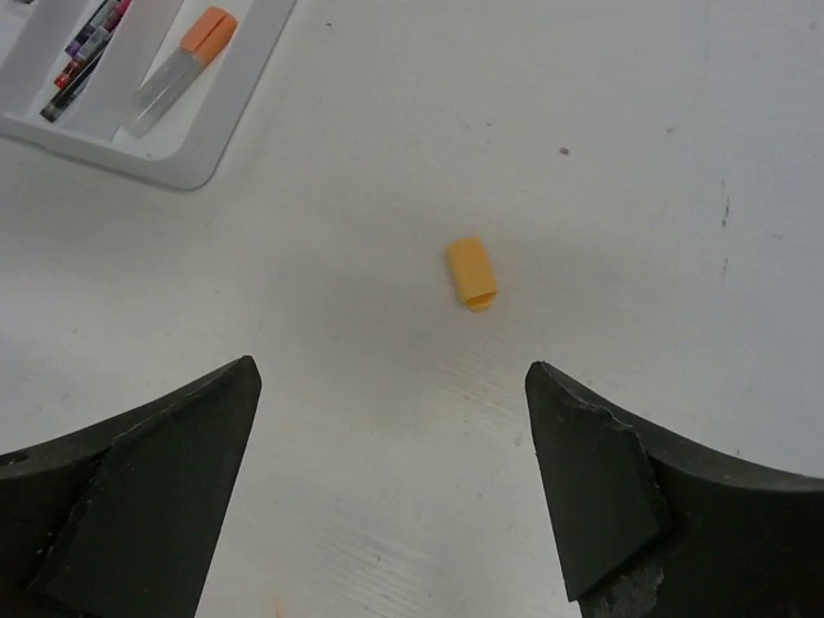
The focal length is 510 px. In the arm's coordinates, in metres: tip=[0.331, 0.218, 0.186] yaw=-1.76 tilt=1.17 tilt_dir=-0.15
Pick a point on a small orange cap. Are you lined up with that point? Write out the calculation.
Small orange cap: at (470, 273)
Where the gripper would land if it went straight down: (430, 419)
Gap right in the picture ≈ 0.027 m
Gap up in the picture ≈ 0.087 m
Picture right, in the arm's axes = (cos(yaw), sin(yaw)) = (cos(-1.76), sin(-1.76)) = (-0.188, -0.982)
Picture up, in the arm's axes = (-sin(yaw), cos(yaw)) = (0.982, -0.188)
Move = gap right × picture right + gap up × picture up = 0.027 × (-0.188, -0.982) + 0.087 × (0.982, -0.188) = (0.080, -0.043) m
New position = tip + move = (0.331, 0.218) + (0.080, -0.043) = (0.411, 0.175) m
Distance to move = √(0.080² + (-0.043)²) = 0.091 m
Lined up (within 0.02 m)? 0.091 ≥ 0.02, so no
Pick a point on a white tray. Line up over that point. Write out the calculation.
White tray: at (187, 171)
Where the gripper would land if it went straight down: (430, 419)
Gap right in the picture ≈ -0.163 m
Gap up in the picture ≈ 0.164 m
Picture right, in the arm's axes = (cos(yaw), sin(yaw)) = (cos(-1.76), sin(-1.76)) = (-0.188, -0.982)
Picture up, in the arm's axes = (-sin(yaw), cos(yaw)) = (0.982, -0.188)
Move = gap right × picture right + gap up × picture up = -0.163 × (-0.188, -0.982) + 0.164 × (0.982, -0.188) = (0.192, 0.129) m
New position = tip + move = (0.331, 0.218) + (0.192, 0.129) = (0.523, 0.347) m
Distance to move = √(0.192² + 0.129²) = 0.231 m
Lined up to begin with (within 0.02 m)? 0.231 ≥ 0.02, so no
